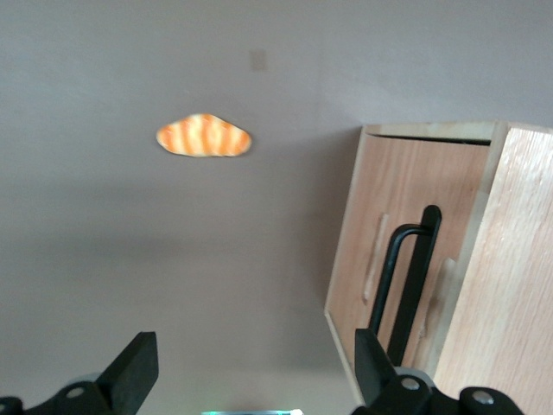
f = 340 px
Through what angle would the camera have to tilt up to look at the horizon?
Roughly 77°.
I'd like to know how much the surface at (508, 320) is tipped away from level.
Roughly 0°.
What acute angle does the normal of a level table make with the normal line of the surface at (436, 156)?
Roughly 90°.
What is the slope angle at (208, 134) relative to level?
Roughly 9°.
